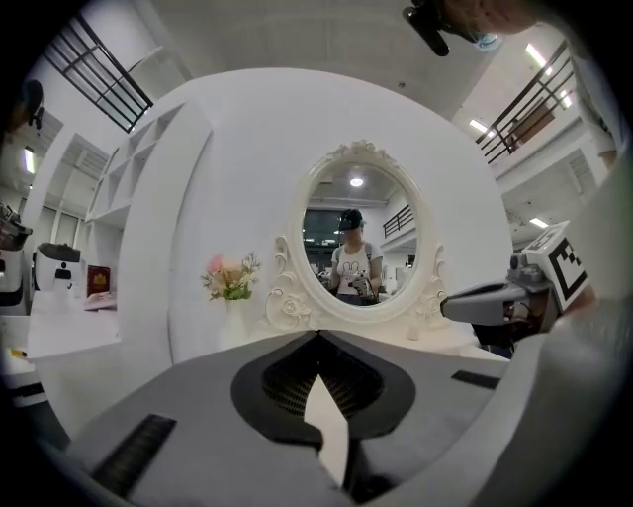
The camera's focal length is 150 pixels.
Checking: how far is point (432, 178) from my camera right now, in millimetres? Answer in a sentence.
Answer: Point (432, 178) appears at a camera distance of 536 millimetres.
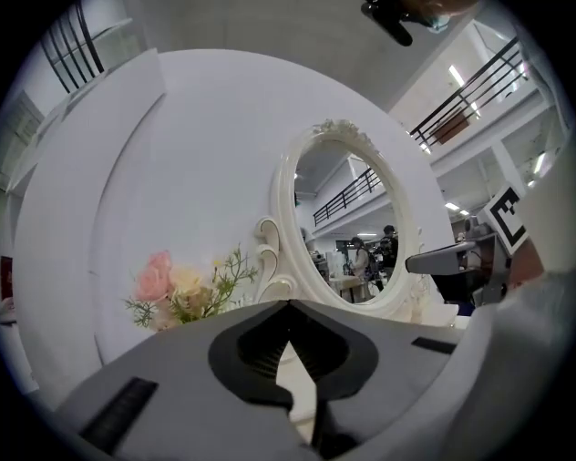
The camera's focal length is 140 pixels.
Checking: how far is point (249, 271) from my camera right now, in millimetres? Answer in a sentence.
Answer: Point (249, 271) appears at a camera distance of 177 millimetres.
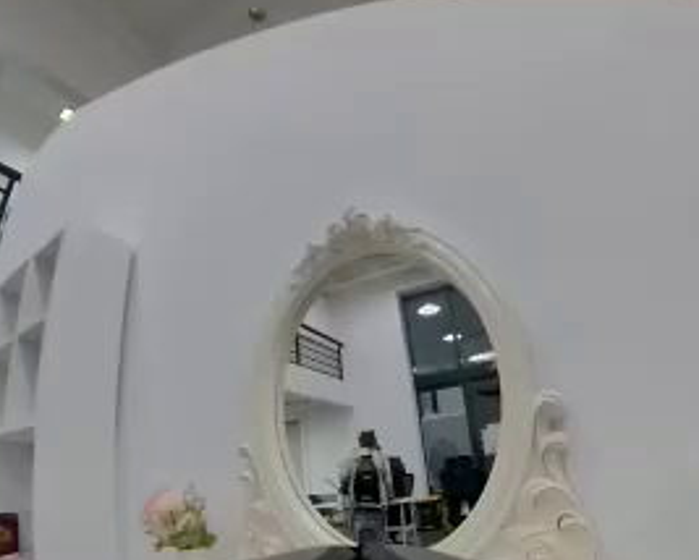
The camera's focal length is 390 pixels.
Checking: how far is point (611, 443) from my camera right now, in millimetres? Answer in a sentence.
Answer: Point (611, 443) appears at a camera distance of 485 millimetres.
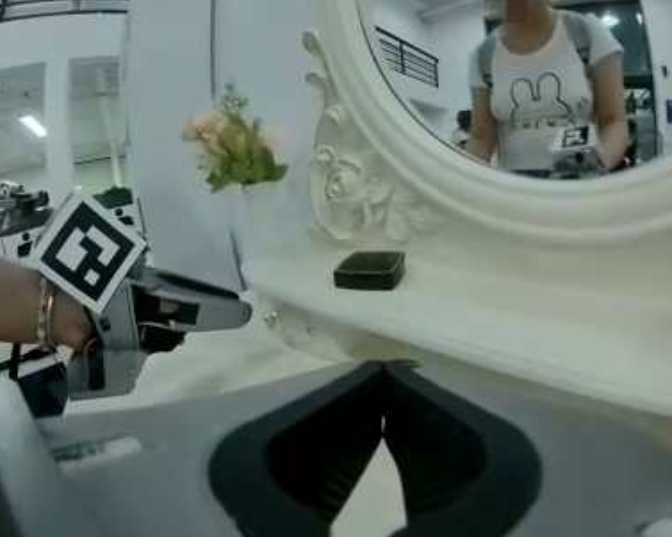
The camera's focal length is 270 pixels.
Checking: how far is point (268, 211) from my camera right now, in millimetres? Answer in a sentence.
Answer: Point (268, 211) appears at a camera distance of 450 millimetres.
